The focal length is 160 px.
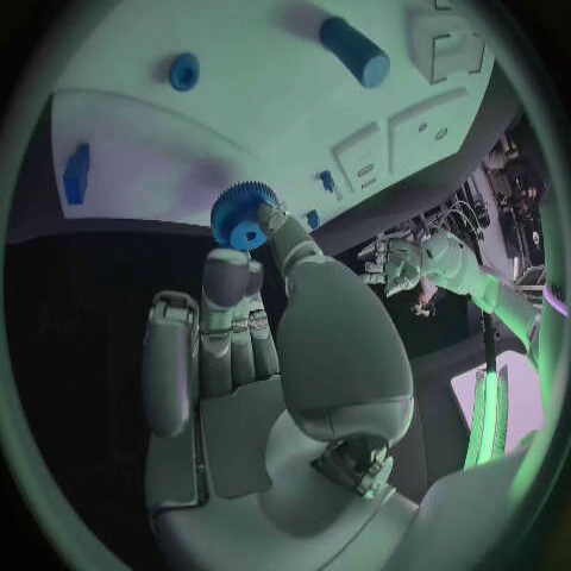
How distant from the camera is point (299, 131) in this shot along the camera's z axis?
11.0 cm

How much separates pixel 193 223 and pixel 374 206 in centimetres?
35.1

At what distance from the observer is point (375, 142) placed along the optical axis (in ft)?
0.41

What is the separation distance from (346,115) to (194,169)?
13.5 cm

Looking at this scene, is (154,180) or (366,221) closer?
(154,180)

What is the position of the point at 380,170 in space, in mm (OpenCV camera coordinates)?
(139, -129, 178)

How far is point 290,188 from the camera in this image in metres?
0.18

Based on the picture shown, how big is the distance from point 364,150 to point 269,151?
103 millimetres

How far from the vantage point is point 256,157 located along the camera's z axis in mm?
125

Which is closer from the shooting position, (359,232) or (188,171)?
(188,171)

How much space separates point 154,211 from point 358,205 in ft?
1.09

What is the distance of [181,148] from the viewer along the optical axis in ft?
0.29

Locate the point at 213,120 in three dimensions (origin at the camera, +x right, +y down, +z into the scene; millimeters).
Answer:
(-45, -89, 81)

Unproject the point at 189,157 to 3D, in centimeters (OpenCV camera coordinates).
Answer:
(-7.2, -8.1, 9.9)

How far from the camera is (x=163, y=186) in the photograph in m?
0.11

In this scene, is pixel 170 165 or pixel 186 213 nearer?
pixel 170 165

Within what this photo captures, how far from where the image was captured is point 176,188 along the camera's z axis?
11.9 centimetres

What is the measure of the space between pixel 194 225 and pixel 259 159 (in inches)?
4.14

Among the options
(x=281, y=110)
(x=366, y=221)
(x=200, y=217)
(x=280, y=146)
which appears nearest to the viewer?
(x=281, y=110)

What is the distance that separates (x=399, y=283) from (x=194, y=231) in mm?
361

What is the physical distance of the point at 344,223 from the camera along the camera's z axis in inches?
14.06

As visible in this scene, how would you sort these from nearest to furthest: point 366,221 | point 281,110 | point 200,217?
point 281,110, point 200,217, point 366,221

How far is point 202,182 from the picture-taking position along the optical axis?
0.13m
